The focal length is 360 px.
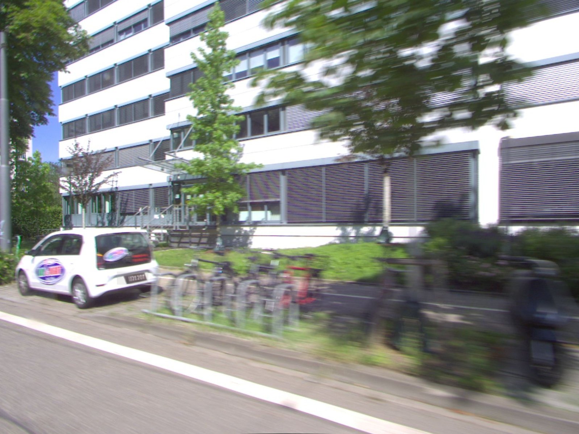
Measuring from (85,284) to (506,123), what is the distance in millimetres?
7339

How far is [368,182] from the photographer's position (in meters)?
15.2

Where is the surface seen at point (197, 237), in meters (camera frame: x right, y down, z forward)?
(-5.34, 1.11, 20.49)

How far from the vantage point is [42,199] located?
1089 inches

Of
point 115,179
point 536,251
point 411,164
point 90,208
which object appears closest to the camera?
point 411,164

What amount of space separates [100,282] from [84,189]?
20.8 meters

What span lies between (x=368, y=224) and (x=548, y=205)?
648 cm

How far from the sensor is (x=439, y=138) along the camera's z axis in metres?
4.11

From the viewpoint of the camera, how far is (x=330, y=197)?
1640 centimetres

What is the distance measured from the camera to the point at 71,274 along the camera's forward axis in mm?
6833

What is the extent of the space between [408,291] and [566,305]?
2756mm

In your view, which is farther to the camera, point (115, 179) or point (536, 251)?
point (115, 179)

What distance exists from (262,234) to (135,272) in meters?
11.0

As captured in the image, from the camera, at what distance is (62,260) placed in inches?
278

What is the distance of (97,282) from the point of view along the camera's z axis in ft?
21.7

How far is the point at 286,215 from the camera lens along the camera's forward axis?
17394 mm

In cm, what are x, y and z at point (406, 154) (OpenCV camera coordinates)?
(137, -70, 418)

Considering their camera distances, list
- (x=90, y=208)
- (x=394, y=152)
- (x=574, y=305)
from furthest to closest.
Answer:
(x=90, y=208), (x=574, y=305), (x=394, y=152)

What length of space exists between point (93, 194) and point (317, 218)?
16843 millimetres

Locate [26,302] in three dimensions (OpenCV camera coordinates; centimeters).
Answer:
(-548, 172, 730)

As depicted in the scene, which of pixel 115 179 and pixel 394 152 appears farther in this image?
pixel 115 179

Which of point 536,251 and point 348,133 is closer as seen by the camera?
point 348,133

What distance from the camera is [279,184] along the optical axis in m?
17.7
